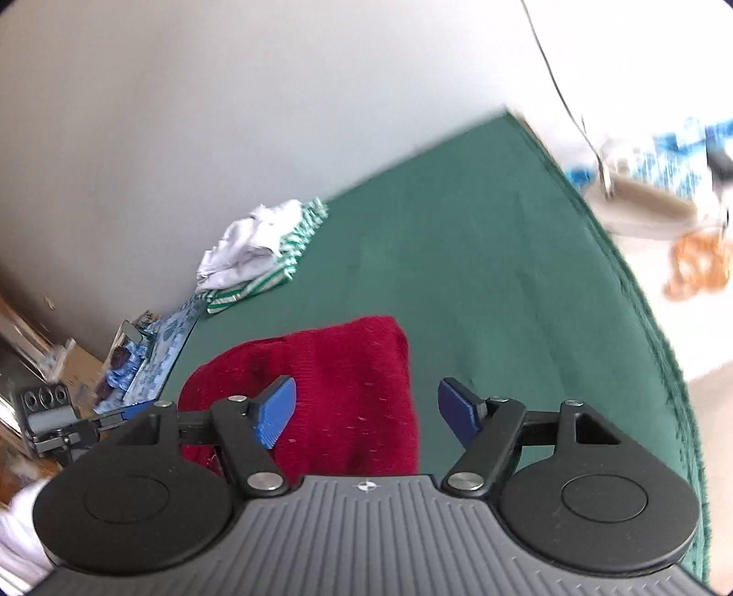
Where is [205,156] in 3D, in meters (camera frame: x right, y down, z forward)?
(-0.374, -0.326, 0.651)

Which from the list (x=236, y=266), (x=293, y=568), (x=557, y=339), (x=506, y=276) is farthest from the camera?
(x=236, y=266)

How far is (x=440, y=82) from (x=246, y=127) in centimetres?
39.1

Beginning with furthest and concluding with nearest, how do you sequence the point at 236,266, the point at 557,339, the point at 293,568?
the point at 236,266 > the point at 557,339 > the point at 293,568

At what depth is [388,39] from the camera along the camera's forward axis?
454 mm

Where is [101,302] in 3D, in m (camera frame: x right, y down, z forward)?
(-1.068, 0.002, 1.037)

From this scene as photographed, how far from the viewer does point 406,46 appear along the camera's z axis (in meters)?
0.46

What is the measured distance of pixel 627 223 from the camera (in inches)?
14.92

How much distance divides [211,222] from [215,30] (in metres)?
0.47

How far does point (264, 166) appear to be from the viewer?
66.4cm

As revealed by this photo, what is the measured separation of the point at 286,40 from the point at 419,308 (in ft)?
1.74

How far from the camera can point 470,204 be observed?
387 mm

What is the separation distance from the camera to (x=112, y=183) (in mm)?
686

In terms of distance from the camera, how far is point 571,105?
46.9 centimetres

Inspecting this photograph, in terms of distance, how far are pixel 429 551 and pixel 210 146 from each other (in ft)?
2.60

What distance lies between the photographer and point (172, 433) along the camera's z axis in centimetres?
6.5

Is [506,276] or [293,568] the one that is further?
[506,276]

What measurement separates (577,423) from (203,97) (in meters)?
0.77

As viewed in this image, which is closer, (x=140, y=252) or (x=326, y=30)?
(x=326, y=30)

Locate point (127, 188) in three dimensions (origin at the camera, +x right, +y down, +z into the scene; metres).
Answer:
(-0.656, -0.301, 0.703)

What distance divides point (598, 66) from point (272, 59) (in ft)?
1.95

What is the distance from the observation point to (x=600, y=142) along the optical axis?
0.49 metres

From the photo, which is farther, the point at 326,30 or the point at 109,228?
the point at 109,228
